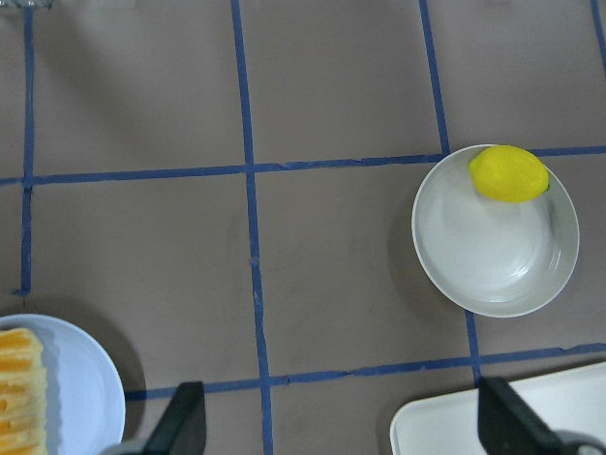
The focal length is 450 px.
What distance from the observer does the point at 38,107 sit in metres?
0.512

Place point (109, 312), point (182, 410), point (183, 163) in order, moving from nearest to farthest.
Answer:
point (182, 410)
point (109, 312)
point (183, 163)

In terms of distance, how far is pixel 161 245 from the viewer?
1.645 ft

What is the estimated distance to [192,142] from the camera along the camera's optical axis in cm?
52.2

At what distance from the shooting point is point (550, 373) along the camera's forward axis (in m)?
0.517

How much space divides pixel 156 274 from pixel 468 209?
367 mm

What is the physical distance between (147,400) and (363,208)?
1.037ft

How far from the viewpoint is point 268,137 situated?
53.2cm

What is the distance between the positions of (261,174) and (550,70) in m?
0.399

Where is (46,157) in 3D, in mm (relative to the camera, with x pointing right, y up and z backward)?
(-287, 79, -505)

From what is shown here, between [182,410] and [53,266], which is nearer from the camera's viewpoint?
[182,410]

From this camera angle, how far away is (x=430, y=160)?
545 mm

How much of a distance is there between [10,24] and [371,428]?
2.034 ft

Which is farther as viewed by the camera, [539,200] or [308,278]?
[539,200]

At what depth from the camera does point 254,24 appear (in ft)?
1.812

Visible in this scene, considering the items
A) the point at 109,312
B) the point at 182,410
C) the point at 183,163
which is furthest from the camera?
the point at 183,163

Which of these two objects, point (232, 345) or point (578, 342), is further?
point (578, 342)

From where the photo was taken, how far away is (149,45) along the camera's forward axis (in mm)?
536

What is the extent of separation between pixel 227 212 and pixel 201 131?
101 millimetres

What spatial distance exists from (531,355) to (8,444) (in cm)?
55.1

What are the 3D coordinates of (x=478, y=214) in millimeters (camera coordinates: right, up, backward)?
(209, 16, -536)

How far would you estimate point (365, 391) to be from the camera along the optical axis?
1.627 ft

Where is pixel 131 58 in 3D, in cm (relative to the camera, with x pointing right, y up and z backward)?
(-20.3, 19.9, -53.1)
